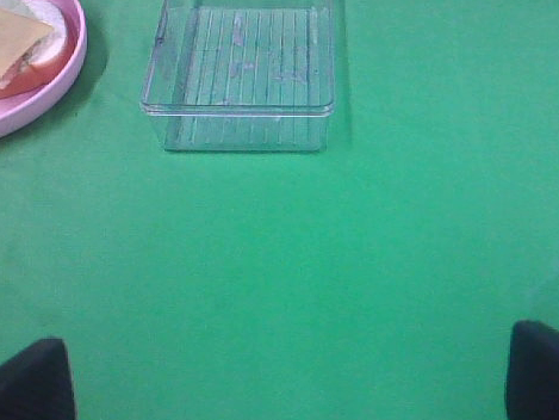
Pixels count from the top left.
**Question:** The point at [317, 28] vs the point at [337, 229]: is the first one farther from the camera? (yes/no)
**Answer:** yes

**Question:** What distance separates the point at [262, 1] from the point at [317, 28]? Tell me briefly.
**Answer:** Looks like 59 millimetres.

**Question:** Tell me how far into the scene the point at [420, 339] sits, measured from the camera. Tell me briefly.
**Answer:** About 354 millimetres.

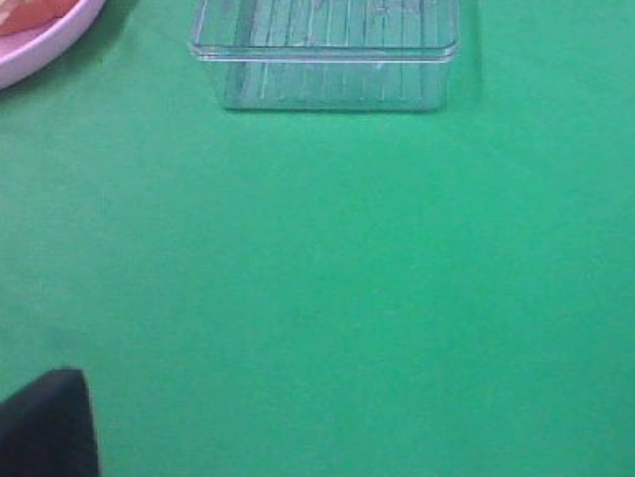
**Question:** The point at [131, 243] vs the point at [607, 377]: is the first one farther from the camera? (yes/no)
**Answer:** yes

**Question:** What distance separates the point at [607, 377] from the point at [350, 314]? Tell me briefly.
**Answer:** Looks like 115 millimetres.

**Question:** Tell me how far into the scene the point at [350, 314] sits, measured from the camera. Tell me briefly.
**Answer:** About 373 millimetres.

